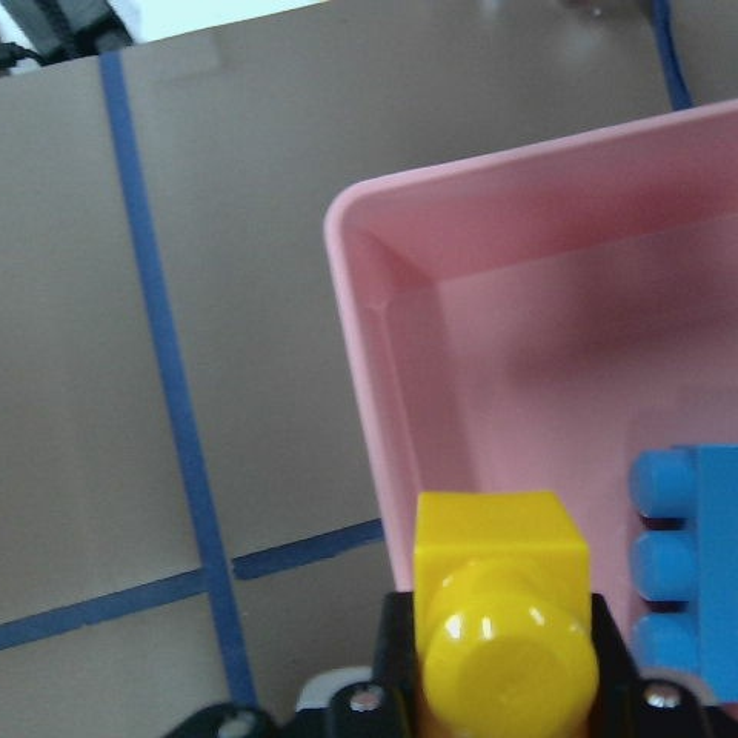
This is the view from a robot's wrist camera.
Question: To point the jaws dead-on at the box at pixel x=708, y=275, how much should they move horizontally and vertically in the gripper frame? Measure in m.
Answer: It's 0.10 m right and 0.08 m up.

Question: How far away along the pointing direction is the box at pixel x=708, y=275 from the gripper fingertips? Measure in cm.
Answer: Looks like 17 cm.

